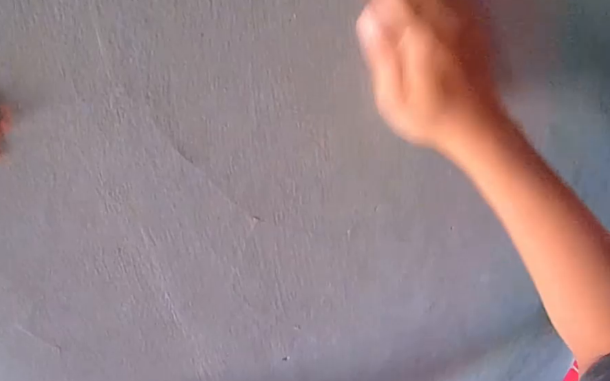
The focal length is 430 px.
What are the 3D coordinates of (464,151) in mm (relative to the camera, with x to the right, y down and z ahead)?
(112, -26, 285)

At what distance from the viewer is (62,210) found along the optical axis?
23.7cm

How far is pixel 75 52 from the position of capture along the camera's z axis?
0.200 m

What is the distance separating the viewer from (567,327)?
0.296 metres

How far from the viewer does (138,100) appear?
0.229 meters

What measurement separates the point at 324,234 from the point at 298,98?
11.7 centimetres

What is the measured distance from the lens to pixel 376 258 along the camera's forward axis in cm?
37.9

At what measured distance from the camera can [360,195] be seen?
335 millimetres

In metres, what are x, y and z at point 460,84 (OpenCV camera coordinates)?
(0.105, -0.070, 0.267)

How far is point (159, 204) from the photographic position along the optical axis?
0.265 metres

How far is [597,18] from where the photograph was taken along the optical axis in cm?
37.4

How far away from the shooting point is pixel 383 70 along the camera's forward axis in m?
0.272

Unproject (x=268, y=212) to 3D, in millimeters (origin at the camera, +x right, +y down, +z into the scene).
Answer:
(-26, 16, 306)

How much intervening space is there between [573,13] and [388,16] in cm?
26.5
